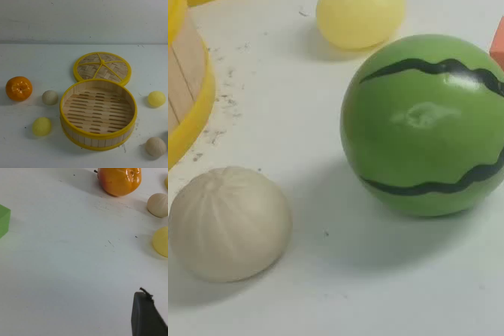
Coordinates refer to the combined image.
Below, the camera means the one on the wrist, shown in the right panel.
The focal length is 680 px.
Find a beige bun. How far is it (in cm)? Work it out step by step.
Location: (228, 223)
Edges: (171, 247), (287, 201)
Size in the image = √((287 - 171)² + (247 - 201)²) = 125 px
Real size ≈ 5.0 cm
Depth = focal length × real size / size in the image = 680 × 5.0 / 125 = 27.2 cm
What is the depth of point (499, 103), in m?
0.262
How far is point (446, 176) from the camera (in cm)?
26.3
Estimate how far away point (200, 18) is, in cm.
46.2
